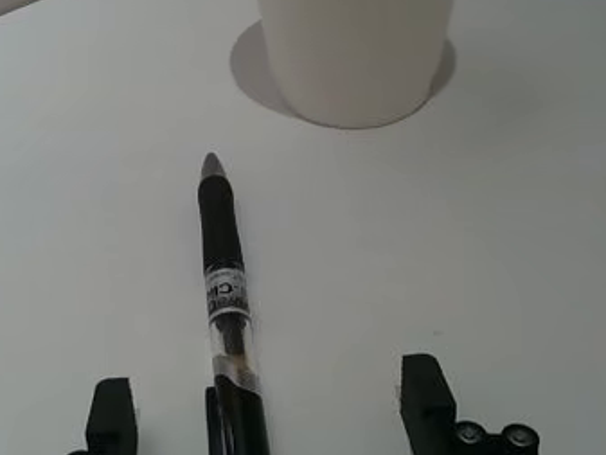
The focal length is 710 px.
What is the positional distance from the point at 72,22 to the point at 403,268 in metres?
0.218

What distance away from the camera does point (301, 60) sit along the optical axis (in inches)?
9.97

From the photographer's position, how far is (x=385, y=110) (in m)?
0.269

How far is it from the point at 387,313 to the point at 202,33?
0.179 m

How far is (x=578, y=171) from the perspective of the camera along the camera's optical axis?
25.5 centimetres

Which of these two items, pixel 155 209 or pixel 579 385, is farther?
pixel 155 209

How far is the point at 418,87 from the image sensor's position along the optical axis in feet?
0.881

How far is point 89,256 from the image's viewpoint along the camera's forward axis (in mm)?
234

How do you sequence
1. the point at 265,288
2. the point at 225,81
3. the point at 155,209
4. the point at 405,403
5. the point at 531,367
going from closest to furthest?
the point at 405,403 → the point at 531,367 → the point at 265,288 → the point at 155,209 → the point at 225,81

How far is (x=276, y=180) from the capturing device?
0.842 feet

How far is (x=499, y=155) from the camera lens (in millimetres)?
262

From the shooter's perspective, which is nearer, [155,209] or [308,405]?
[308,405]

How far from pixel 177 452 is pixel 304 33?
14.1 cm

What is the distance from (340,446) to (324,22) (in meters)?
0.132

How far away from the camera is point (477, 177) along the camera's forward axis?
10.00 inches

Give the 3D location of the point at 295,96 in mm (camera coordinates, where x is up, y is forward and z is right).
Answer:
(51, 272, -3)

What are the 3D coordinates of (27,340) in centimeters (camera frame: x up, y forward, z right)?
(-3.4, 21.1, -8.3)

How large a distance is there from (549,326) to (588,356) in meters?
0.013

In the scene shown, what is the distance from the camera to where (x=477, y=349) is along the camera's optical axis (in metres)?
0.206

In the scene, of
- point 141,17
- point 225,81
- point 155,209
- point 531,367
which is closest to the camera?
point 531,367

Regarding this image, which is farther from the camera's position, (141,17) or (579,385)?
(141,17)

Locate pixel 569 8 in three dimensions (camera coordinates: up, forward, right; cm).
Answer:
(10.2, 33.1, 12.3)

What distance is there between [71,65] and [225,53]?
0.072 metres
